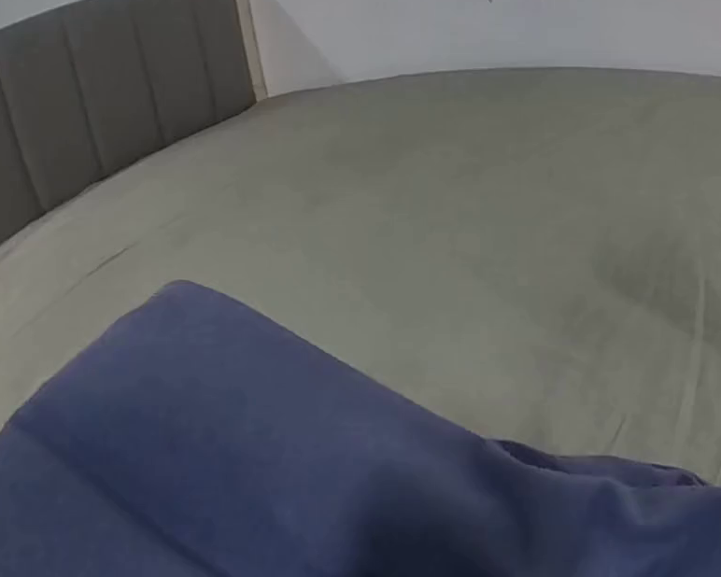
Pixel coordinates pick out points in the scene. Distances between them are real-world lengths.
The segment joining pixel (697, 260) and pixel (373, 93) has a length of 80.7 cm.
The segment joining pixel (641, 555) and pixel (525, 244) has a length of 21.1 cm.
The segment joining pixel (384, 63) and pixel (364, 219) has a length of 92.7 cm.
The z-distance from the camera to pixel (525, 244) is 28.7 cm.
